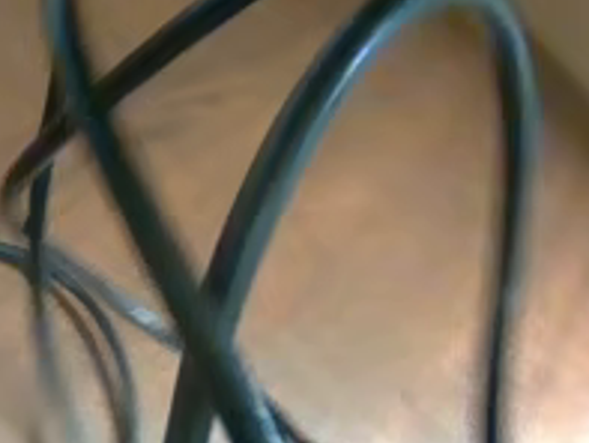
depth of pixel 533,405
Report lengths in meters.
Roughly 0.581 m.
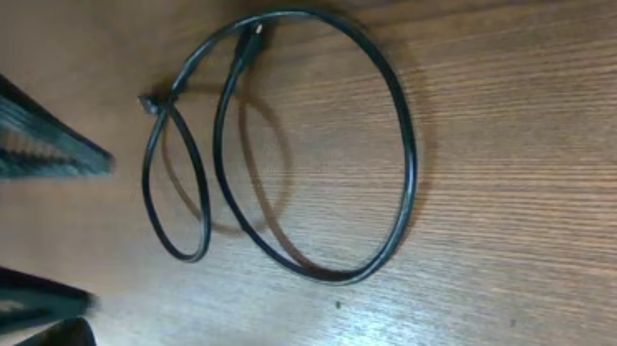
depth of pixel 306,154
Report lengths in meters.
Roughly 0.302 m.
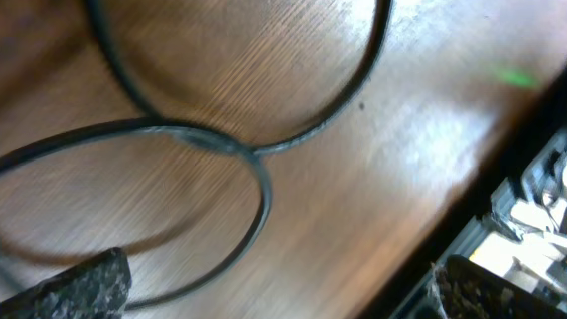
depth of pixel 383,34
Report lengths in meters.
Roughly 0.182 m.
